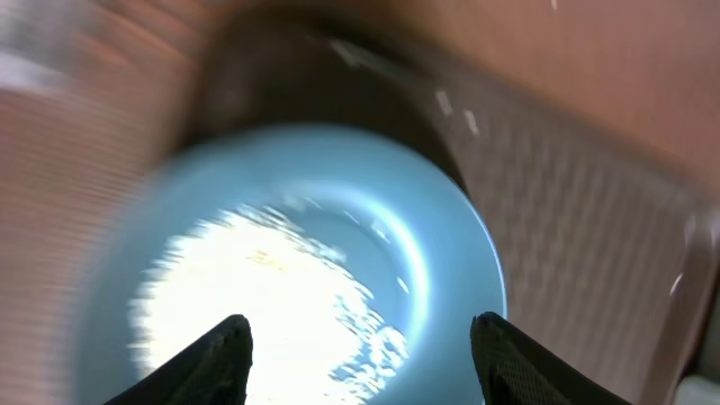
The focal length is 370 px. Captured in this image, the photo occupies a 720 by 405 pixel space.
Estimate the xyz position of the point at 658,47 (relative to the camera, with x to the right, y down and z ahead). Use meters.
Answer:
(0.229, -0.120, 0.279)

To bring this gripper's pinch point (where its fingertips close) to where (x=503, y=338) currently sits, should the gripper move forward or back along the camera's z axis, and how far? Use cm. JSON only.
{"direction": "back", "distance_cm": 1.8}

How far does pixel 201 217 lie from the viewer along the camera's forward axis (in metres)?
0.183

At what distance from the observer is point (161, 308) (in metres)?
0.181

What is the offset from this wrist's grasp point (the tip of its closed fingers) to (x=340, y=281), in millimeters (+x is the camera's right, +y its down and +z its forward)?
(-12, 12, 119)

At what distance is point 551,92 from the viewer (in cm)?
25.3

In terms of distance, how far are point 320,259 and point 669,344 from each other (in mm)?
328

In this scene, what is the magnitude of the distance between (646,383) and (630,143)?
209 mm

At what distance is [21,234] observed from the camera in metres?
0.170

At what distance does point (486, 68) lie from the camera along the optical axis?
0.773ft

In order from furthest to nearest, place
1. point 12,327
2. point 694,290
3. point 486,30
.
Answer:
point 694,290
point 486,30
point 12,327

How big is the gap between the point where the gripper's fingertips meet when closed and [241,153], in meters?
0.100

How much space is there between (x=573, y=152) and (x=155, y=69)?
0.270m

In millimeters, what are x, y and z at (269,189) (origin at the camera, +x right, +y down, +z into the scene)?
(-49, -7, 193)

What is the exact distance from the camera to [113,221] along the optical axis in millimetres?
181

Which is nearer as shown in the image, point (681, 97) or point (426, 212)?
point (426, 212)

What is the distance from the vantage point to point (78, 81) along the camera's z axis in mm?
171

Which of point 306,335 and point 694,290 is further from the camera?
point 694,290

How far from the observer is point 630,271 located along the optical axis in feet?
0.964

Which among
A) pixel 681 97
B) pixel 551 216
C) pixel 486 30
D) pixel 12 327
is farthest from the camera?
pixel 681 97

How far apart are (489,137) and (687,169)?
19.9 centimetres

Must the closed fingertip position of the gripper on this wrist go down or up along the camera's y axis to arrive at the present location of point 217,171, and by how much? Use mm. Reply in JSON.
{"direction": "up", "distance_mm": 48}

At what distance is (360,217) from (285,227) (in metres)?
0.044

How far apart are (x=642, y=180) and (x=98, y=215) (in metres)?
0.370

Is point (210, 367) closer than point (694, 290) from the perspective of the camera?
Yes

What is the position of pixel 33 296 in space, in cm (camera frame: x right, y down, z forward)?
(-15.9, 4.5, 17.5)

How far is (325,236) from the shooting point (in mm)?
209
